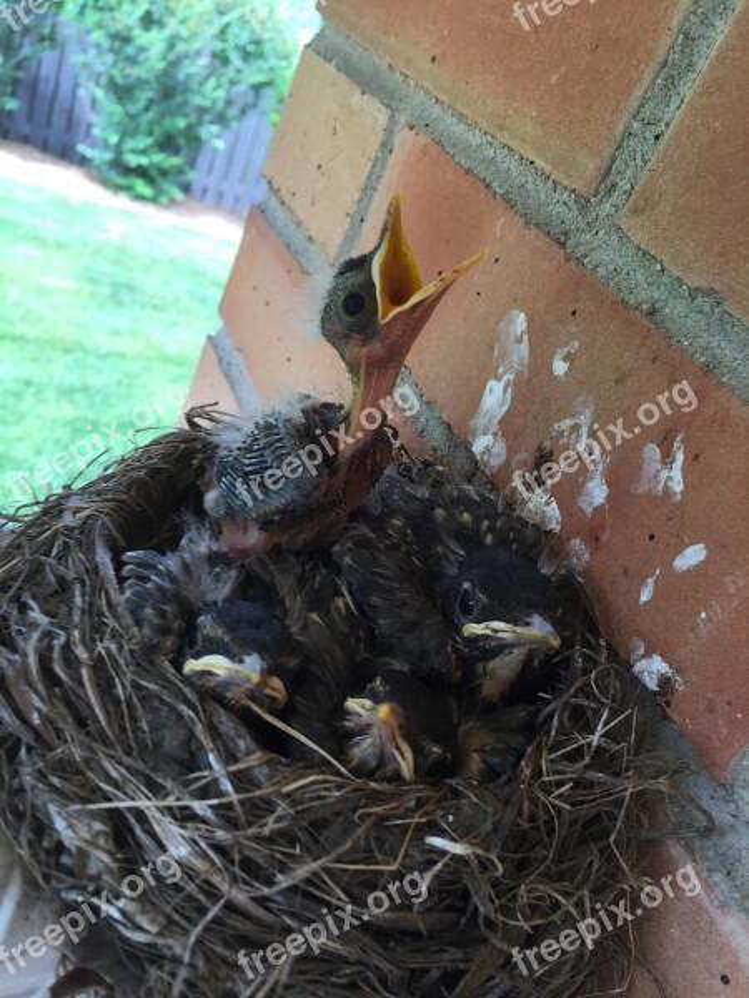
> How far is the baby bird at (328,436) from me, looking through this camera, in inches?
Roughly 16.0 inches.
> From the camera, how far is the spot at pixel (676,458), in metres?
Roughly 0.367 metres.
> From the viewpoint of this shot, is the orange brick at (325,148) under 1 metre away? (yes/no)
Yes.
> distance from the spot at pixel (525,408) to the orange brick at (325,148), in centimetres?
Roughly 17.3 centimetres.
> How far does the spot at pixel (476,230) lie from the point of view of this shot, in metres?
Roughly 0.438 metres.
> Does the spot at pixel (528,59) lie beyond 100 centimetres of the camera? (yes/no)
No.
